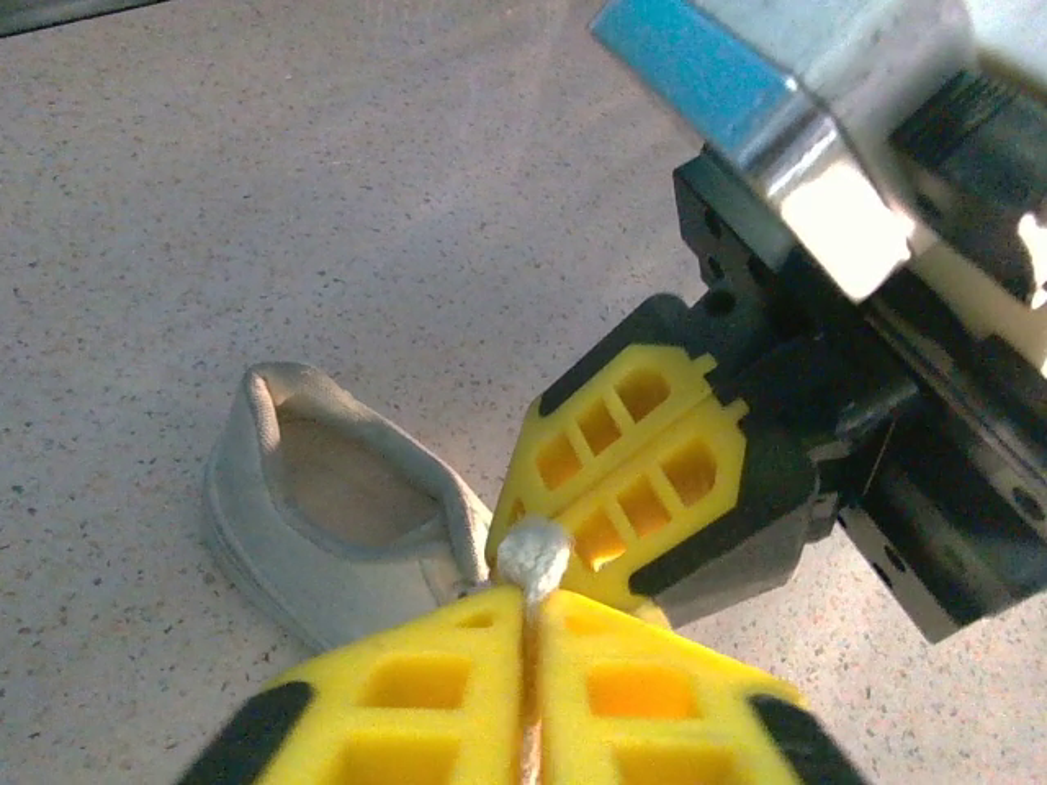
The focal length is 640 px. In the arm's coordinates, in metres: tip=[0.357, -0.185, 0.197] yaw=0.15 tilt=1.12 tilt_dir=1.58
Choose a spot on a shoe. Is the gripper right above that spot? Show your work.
Shoe: pixel (344, 527)
Where the gripper would land: (403, 760)
Gap right in the picture ≈ -0.033 m
Gap up in the picture ≈ 0.061 m
Picture right, in the arm's axes = (cos(yaw), sin(yaw)) = (cos(0.15), sin(0.15)) = (0.989, 0.149)
Picture up, in the arm's axes = (-sin(yaw), cos(yaw)) = (-0.149, 0.989)
Move = gap right × picture right + gap up × picture up = -0.033 × (0.989, 0.149) + 0.061 × (-0.149, 0.989) = (-0.042, 0.055) m
Goal = tip + move = (0.357, -0.185) + (-0.042, 0.055) = (0.315, -0.130) m
Length of the move = √((-0.042)² + 0.055²) = 0.069 m
Lined up (within 0.02 m)? 0.069 ≥ 0.02, so no
